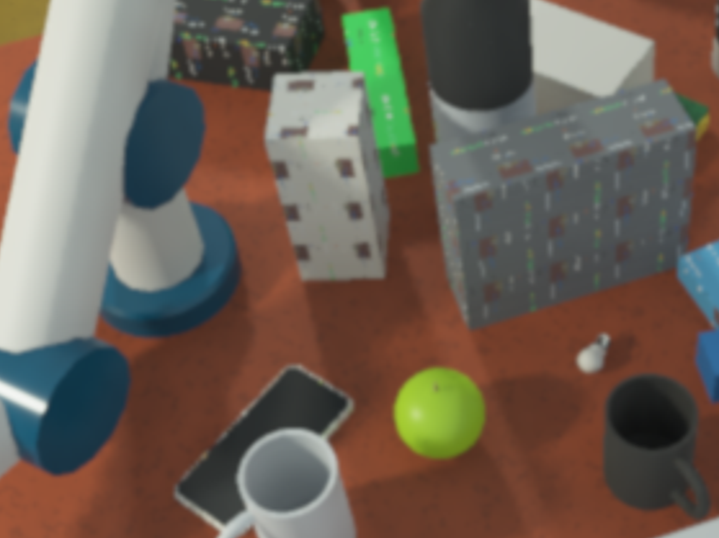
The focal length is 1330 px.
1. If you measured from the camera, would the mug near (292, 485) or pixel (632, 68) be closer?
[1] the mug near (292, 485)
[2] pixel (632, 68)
1
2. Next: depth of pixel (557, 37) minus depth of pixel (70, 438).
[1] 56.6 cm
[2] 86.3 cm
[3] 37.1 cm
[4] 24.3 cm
4
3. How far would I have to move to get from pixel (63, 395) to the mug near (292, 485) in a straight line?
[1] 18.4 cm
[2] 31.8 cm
1
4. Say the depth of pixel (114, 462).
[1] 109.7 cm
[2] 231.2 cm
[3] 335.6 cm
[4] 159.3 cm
1
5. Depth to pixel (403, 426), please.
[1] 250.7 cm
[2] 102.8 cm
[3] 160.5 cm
2
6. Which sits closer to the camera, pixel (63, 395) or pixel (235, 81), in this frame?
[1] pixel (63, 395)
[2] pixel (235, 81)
1
